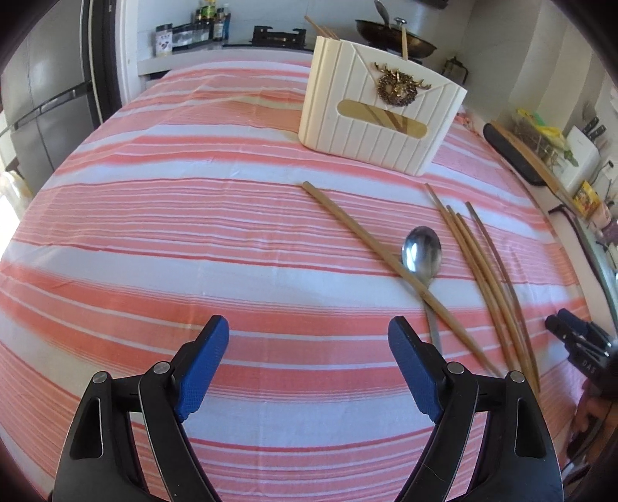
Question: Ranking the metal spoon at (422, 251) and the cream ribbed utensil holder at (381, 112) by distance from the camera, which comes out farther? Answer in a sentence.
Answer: For the metal spoon at (422, 251) versus the cream ribbed utensil holder at (381, 112), the deeper object is the cream ribbed utensil holder.

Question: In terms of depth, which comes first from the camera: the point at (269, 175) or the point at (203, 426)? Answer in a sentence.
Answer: Depth-wise, of the point at (269, 175) and the point at (203, 426), the nearer is the point at (203, 426).

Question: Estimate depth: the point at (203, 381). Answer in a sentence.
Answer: The picture puts the point at (203, 381) at a depth of 7.8 centimeters.

